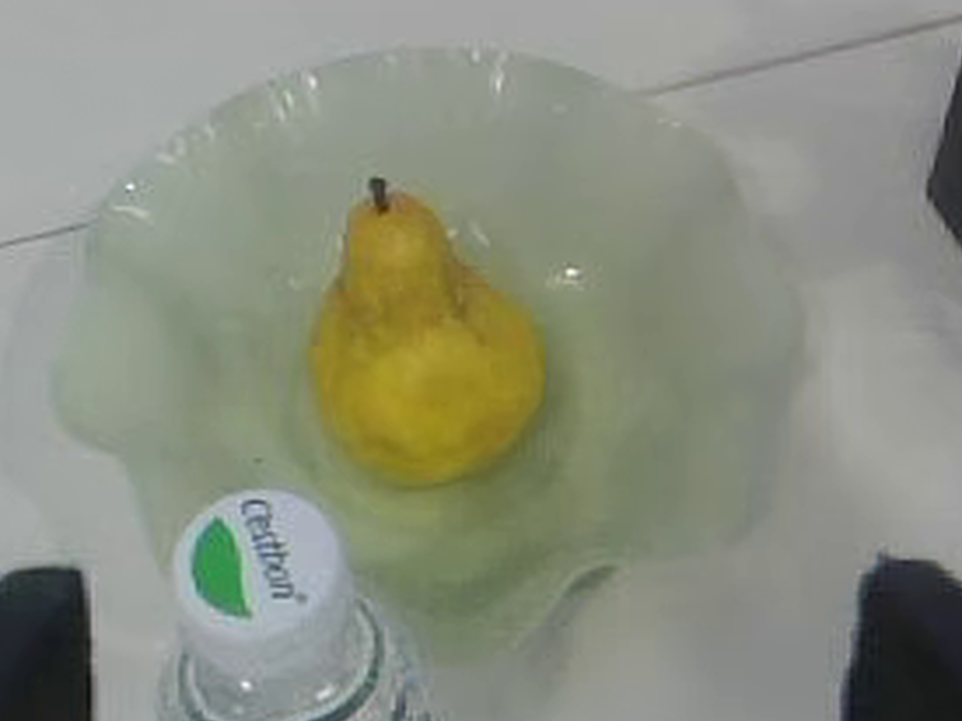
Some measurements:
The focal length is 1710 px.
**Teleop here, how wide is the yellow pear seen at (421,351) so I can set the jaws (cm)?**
6.9 cm

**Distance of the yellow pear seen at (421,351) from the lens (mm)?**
485 mm

